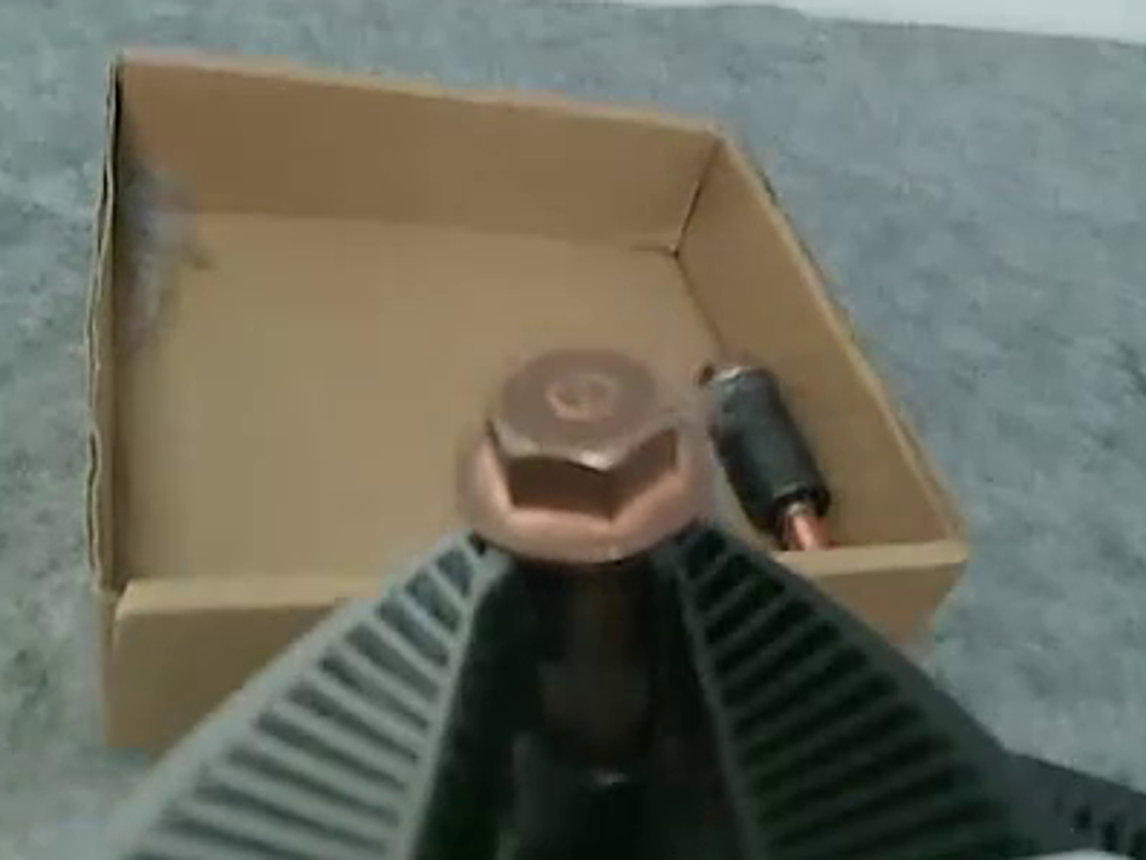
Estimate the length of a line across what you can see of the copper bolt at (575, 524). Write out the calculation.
True size ≈ 3.0 cm
Opposite edges: (539, 674), (618, 355)
Size in pixels = √((618 - 539)² + (674 - 355)²) = 329 px
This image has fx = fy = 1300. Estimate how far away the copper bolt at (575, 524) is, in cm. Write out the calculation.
Depth = focal length × true size / size in pixels = 1300 × 3.0 / 329 = 11.9 cm
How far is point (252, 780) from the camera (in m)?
0.088
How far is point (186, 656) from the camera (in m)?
0.186
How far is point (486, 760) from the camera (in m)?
0.102
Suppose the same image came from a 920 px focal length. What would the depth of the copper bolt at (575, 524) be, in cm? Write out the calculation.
Depth = focal length × true size / size in pixels = 920 × 3.0 / 329 = 8.4 cm
